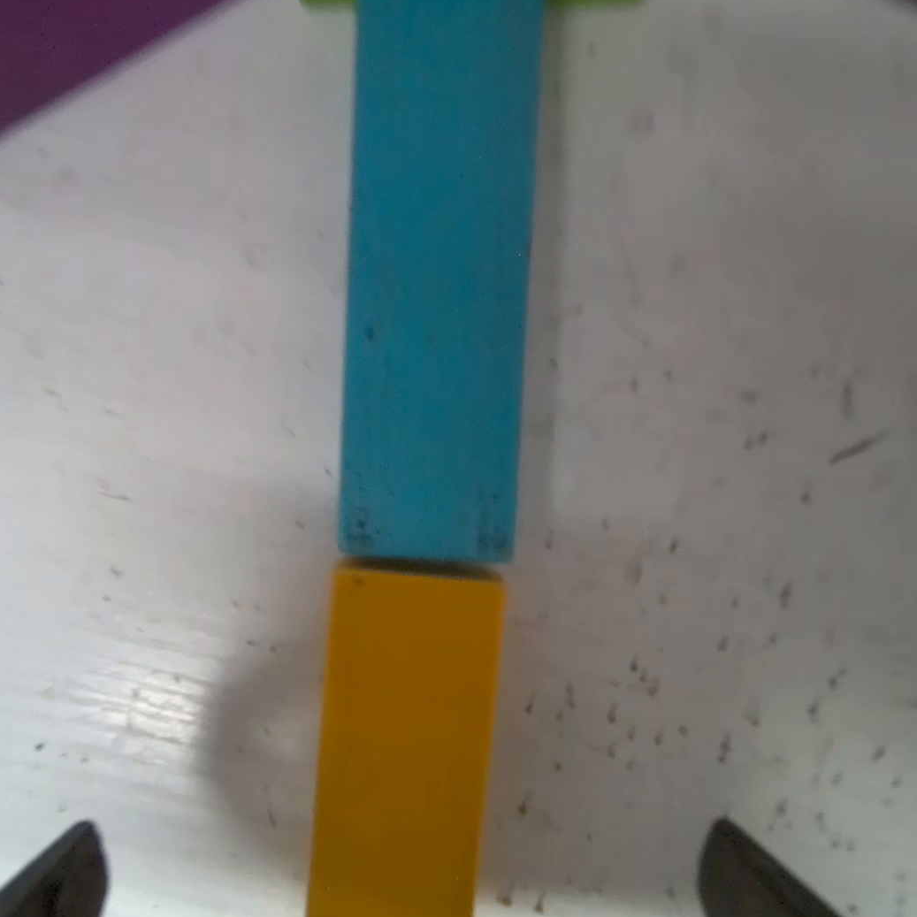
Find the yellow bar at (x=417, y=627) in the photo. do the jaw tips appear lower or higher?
lower
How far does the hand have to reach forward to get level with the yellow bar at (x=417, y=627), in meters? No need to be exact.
0.02
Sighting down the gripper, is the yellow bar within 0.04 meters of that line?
yes
